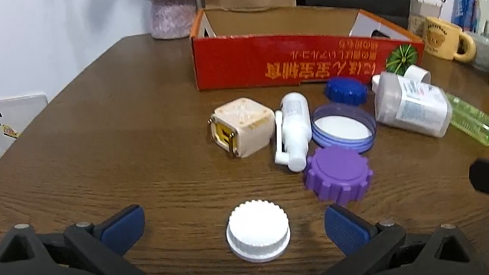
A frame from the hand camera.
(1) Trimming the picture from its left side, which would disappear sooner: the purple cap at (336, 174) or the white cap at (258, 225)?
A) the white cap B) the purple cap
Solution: A)
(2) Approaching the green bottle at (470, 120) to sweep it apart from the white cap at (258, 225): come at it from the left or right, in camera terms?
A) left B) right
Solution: A)
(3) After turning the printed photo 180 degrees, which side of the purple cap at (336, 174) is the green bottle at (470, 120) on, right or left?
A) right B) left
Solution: B)
